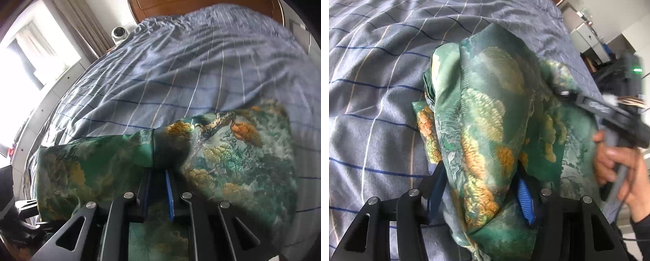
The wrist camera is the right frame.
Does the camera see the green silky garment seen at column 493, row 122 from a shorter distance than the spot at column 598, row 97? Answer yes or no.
Yes
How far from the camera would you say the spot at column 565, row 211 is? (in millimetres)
It's about 65mm away.
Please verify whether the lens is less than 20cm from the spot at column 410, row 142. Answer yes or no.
Yes
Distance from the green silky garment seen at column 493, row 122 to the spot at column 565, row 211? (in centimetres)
Straight line: 6.7cm.
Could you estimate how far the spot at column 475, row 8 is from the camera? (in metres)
About 0.286m from the camera.
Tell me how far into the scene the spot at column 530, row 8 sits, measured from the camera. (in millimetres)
About 690mm.
